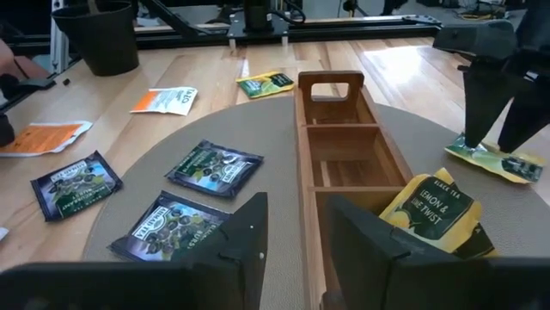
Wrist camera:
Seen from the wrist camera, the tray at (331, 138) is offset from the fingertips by 1.6 inches to the right.
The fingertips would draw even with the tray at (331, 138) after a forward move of 5.7 inches.
